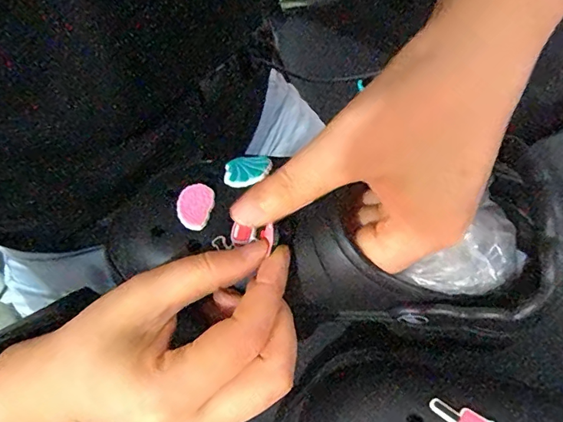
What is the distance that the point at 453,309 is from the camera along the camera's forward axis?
19.2cm

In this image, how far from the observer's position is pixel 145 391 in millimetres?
166

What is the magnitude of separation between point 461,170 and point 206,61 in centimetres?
37.0

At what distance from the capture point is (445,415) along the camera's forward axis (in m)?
0.194

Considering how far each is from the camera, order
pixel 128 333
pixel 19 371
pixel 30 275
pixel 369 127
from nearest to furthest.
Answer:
pixel 369 127 < pixel 128 333 < pixel 19 371 < pixel 30 275

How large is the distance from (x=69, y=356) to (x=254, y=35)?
37.2 centimetres

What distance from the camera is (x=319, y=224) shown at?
0.199 metres

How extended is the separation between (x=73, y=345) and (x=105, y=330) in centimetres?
1.8

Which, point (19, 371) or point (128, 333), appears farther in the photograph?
point (19, 371)

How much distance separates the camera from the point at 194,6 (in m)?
0.448

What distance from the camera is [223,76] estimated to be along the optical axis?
476 mm

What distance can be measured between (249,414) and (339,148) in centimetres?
11.1

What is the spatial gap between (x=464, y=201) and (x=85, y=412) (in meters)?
0.175

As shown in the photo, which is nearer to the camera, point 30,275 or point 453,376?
point 453,376

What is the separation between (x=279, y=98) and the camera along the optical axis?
510 mm

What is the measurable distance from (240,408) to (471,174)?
0.125 metres

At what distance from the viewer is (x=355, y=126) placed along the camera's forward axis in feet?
0.534

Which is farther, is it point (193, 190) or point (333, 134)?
point (193, 190)

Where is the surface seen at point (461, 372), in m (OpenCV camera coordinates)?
(0.080, 0.071, 0.199)

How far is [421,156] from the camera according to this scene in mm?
162

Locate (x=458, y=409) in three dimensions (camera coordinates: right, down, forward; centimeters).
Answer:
(7.7, 8.6, 19.4)

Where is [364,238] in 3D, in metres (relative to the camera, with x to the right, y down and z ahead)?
(0.035, 0.012, 0.190)

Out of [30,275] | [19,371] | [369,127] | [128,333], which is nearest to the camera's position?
[369,127]
